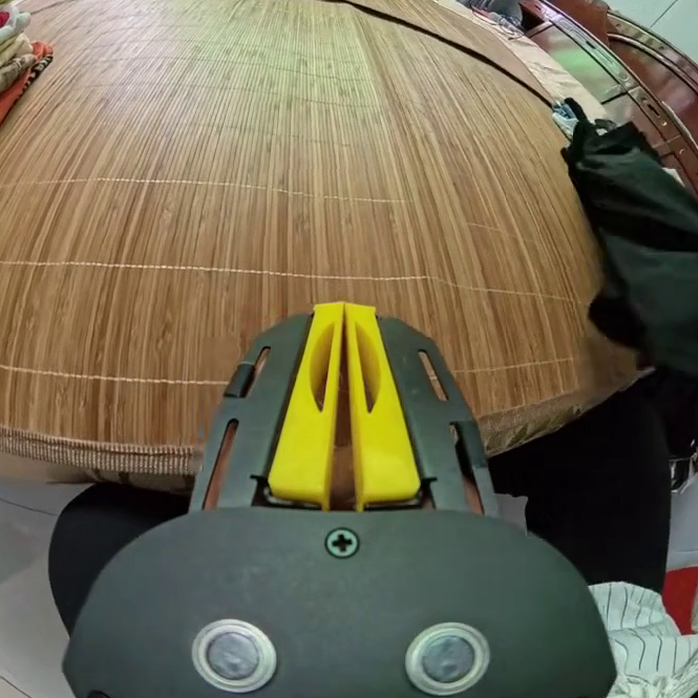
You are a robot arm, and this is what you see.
Q1. Tell me how far into the scene the point at (288, 178) sits, measured from the camera.
A1. Roughly 13.7 in.

Q2. Which is further into the scene, the point at (241, 347) or the point at (288, 198)?
A2. The point at (288, 198), by depth.

Q3. Find which of the point at (542, 428) and the point at (139, 212) lies farther from the camera.
A3. The point at (542, 428), by depth.

Q4. Measure the point at (542, 428) to the point at (148, 199), straight line.
A4. Around 25.6 in, point to point.

Q5. camera to the point at (256, 265) distance pls
A5. Maybe 12.1 in.

Q6. Need depth of the point at (148, 199) from the camera.
A6. The depth is 11.0 in.

Q7. What is the true 3D distance from the point at (288, 198) to the point at (241, 347)?
A7. Close to 7.8 in.

Q8. Taking depth into account, what's the distance between the point at (256, 265) and the point at (139, 212)?
A8. Best guess: 6.4 in.

